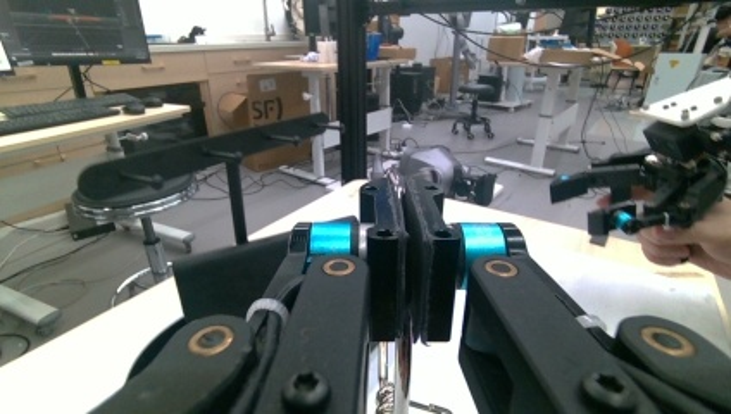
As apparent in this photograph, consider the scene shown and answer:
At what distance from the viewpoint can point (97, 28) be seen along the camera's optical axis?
148.5 cm

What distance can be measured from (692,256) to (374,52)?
226.0cm

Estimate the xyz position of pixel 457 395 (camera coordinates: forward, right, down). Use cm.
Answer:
(30.7, 7.6, 15.6)

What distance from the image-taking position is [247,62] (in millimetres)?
2707

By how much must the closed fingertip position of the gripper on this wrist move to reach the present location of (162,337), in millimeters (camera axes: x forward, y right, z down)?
(212, -187, 107)

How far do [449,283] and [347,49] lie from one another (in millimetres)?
1344

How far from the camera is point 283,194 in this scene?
90.28 inches

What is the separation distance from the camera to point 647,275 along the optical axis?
1.497ft

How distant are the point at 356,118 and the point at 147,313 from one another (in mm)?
1106

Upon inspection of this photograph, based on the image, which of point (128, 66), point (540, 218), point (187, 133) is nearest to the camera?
point (540, 218)

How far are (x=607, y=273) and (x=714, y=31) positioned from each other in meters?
4.92

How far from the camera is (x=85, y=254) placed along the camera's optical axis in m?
1.68

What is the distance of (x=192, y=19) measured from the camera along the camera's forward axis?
2.60m

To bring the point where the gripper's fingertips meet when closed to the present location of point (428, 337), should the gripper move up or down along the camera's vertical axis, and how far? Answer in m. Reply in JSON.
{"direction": "down", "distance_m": 0.023}

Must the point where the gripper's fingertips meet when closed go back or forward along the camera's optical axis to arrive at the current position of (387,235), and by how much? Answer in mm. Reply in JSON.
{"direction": "back", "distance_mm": 27}

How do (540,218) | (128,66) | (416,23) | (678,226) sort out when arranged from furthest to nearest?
(416,23) > (128,66) > (540,218) > (678,226)

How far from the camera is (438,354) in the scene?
34.7cm

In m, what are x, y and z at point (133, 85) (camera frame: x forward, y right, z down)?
(2.172, -1.357, -0.709)

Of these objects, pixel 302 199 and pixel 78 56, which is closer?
pixel 78 56

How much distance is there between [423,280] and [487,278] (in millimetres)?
17

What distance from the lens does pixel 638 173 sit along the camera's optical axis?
36.0 cm

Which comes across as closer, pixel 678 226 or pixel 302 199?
pixel 678 226

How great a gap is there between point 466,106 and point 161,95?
3071mm

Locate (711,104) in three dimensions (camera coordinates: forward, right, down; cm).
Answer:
(30.1, 27.9, -8.3)

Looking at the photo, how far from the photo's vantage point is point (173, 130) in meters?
2.51

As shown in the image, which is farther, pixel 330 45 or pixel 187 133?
pixel 187 133

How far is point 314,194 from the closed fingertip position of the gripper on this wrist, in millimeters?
2202
